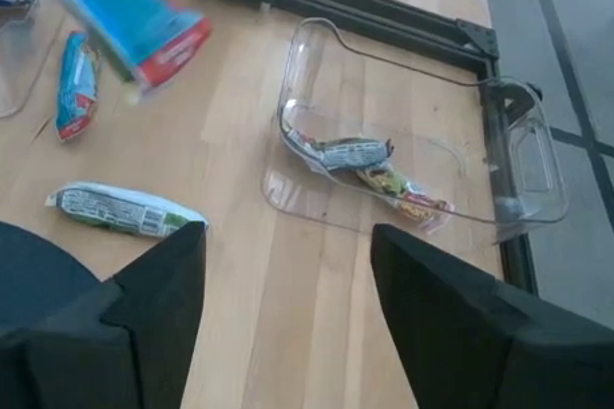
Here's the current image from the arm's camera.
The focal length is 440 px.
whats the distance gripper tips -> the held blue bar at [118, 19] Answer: Approximately 11.3 cm
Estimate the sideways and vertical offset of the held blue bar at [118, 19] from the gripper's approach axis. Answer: Left: 5.9 cm and up: 5.6 cm
